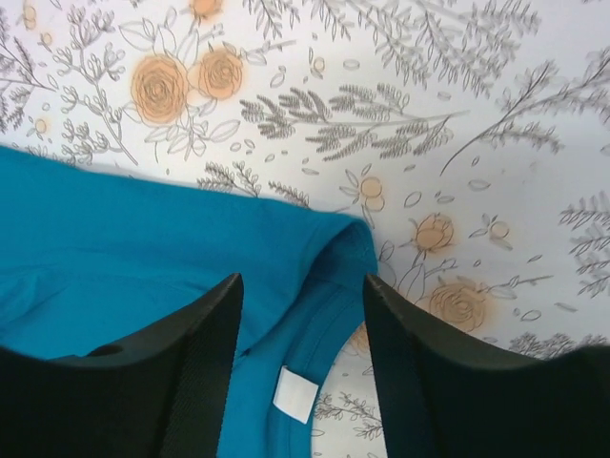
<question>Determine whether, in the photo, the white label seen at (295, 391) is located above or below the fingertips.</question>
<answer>below</answer>
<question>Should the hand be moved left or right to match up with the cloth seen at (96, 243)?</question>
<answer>left</answer>
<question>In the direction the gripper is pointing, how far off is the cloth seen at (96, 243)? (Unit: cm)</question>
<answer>6.7 centimetres</answer>
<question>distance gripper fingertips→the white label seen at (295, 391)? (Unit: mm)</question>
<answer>102 millimetres</answer>
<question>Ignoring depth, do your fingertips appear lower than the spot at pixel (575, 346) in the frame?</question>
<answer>no</answer>
